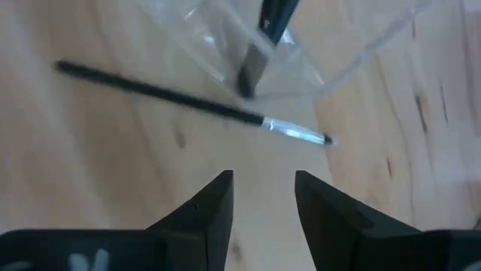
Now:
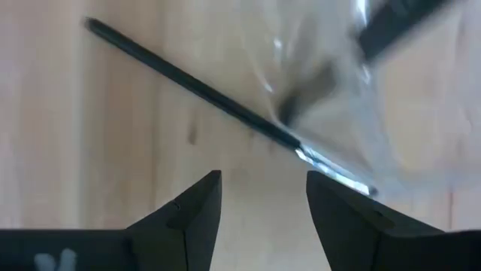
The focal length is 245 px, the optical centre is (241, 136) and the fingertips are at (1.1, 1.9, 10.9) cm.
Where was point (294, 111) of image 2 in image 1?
[249, 85]
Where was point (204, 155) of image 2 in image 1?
[198, 155]
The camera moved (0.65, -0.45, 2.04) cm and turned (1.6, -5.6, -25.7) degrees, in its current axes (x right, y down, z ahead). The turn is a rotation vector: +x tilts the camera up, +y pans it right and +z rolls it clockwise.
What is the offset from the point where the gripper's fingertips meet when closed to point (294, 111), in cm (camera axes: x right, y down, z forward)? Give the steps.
Same point in image 1: (249, 85)
Lens distortion: small
Without the rotation = (249, 85) rotated by (-1.6, 5.6, 25.7) degrees = (292, 105)
Shift in y = 105 - 111 = -6 px, too small to triangulate
Depth by eye: about 11.3 cm
Right of the camera = (x - centre x) * depth / focal length = (294 - 241) * 11.3 / 245 = 2.4 cm
Down from the camera = (y - centre y) * depth / focal length = (111 - 136) * 11.3 / 245 = -1.2 cm
From the fingertips = (right, down, depth) - fingertips = (2.4, -1.2, 11.3) - (1.1, 1.9, 10.9) = (1.3, -3.1, 0.4) cm
Is that point where the fingertips would close? no
